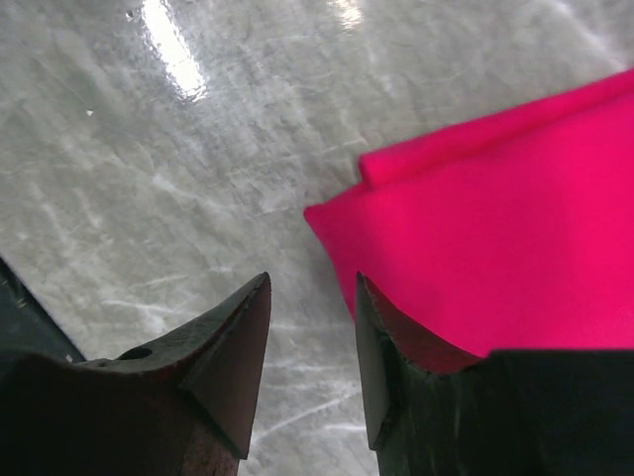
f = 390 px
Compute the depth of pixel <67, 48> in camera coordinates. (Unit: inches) 6.3 in.
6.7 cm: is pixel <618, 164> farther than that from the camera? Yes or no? Yes.
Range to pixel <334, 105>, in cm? 17.5 cm.
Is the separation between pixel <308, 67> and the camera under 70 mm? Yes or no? No.
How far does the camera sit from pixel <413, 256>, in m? 0.176 m.
